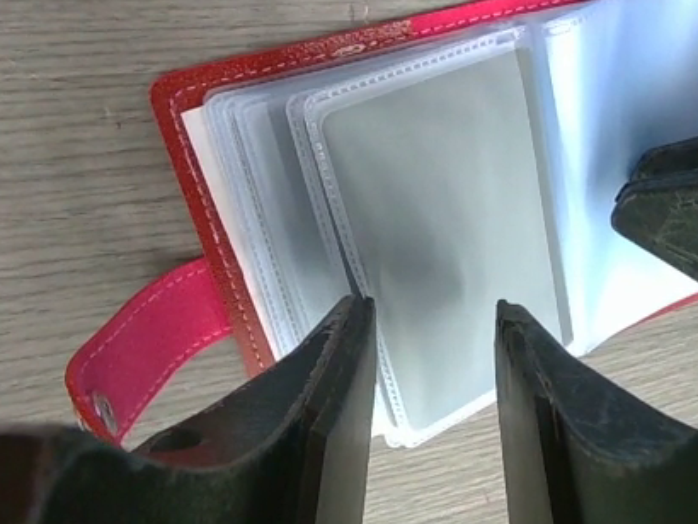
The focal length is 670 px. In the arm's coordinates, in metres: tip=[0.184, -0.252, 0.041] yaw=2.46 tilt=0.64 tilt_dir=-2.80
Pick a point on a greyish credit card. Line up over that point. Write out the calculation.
Greyish credit card: at (440, 189)
Going straight down, the gripper lands at: (412, 290)
Gap right in the image ~ 0.007 m
Gap up in the image ~ 0.024 m
Image right, in the arm's axes = (cos(yaw), sin(yaw)) = (cos(2.46), sin(2.46)) = (-0.777, 0.630)
Image up, in the arm's axes = (-sin(yaw), cos(yaw)) = (-0.630, -0.777)
Move = gap right * image right + gap up * image up = 0.007 * (-0.777, 0.630) + 0.024 * (-0.630, -0.777) = (-0.021, -0.014) m
Goal = tip + move = (0.184, -0.252) + (-0.021, -0.014) = (0.163, -0.266) m
Distance to move = sqrt((-0.021)**2 + (-0.014)**2) = 0.025 m
Lined up before moving (within 0.02 m)? 0.025 >= 0.02, so no
